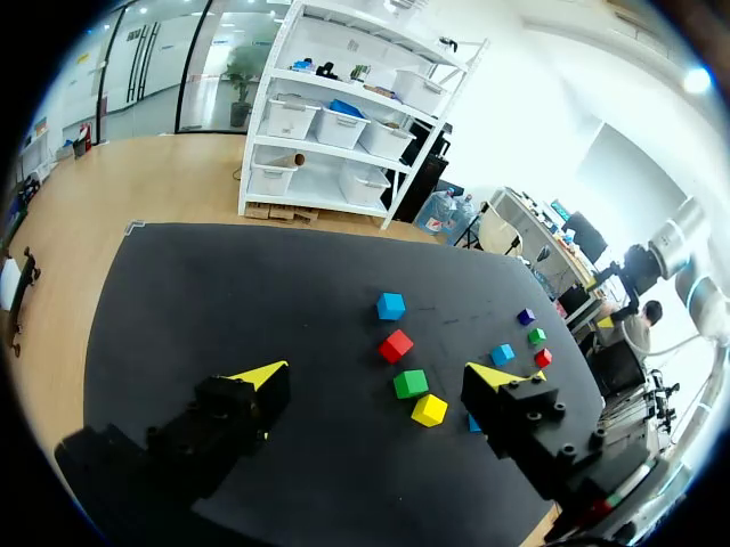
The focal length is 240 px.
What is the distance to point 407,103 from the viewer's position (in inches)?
45.57

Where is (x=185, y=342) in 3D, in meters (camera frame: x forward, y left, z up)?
(0.208, 0.222, -0.075)

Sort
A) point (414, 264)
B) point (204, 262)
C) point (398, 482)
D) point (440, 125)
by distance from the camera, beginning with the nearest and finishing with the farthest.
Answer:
1. point (398, 482)
2. point (204, 262)
3. point (414, 264)
4. point (440, 125)

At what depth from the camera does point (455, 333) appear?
0.41m

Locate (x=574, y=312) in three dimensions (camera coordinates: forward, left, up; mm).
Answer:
(1842, -2061, -356)

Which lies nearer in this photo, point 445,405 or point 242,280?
point 445,405

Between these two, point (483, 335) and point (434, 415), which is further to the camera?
point (483, 335)

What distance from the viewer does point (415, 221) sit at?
2.20 m

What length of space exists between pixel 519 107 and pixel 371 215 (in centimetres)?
197.7

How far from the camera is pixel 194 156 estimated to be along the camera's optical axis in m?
1.59

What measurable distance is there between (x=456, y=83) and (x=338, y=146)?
1.20 metres

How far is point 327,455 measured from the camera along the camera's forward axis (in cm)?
20.1

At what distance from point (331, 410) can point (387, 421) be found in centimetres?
7.0

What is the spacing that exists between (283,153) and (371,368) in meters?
1.49

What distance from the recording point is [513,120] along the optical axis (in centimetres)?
176.9

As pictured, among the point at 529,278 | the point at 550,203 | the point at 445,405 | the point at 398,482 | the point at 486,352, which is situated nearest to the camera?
the point at 398,482

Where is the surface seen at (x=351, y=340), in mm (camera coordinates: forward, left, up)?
(317, 32, -83)

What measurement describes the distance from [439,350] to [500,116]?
2474 millimetres

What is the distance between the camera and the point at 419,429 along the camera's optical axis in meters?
0.26

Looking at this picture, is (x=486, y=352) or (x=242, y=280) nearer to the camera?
(x=242, y=280)

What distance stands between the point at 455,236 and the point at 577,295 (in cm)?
153.1

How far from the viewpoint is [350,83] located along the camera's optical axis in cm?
107.8

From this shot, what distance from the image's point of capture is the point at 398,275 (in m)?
0.45
